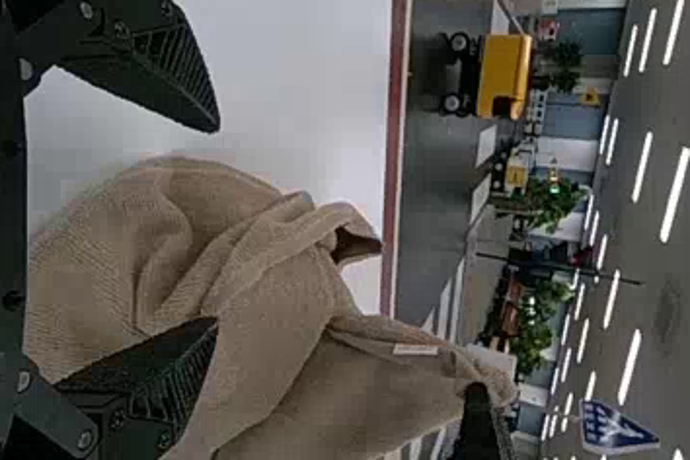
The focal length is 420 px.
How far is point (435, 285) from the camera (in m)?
4.979
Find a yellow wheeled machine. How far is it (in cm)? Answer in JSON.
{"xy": [490, 96], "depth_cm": 387.7}
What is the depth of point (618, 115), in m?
11.481
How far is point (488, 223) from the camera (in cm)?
803.2
